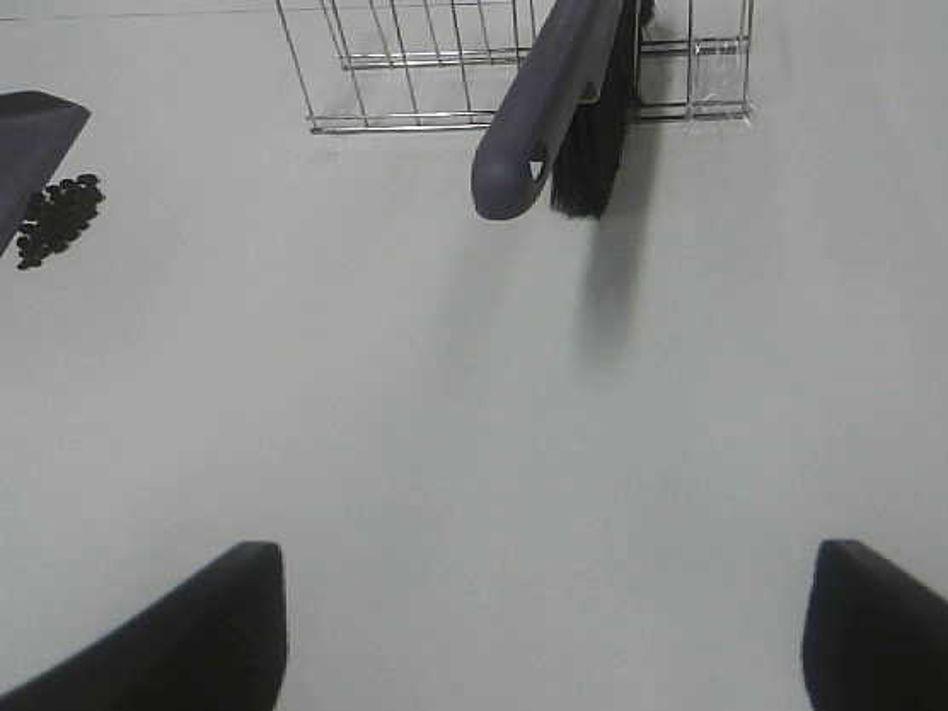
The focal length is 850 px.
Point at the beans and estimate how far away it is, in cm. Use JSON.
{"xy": [53, 213], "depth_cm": 55.1}
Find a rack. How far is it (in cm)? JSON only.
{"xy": [393, 67], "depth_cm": 63.1}
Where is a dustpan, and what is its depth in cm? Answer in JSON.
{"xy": [26, 127], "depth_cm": 61.4}
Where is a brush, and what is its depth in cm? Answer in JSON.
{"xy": [546, 103], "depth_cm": 35.4}
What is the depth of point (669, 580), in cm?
36.1
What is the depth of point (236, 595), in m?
0.100
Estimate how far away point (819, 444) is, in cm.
39.7
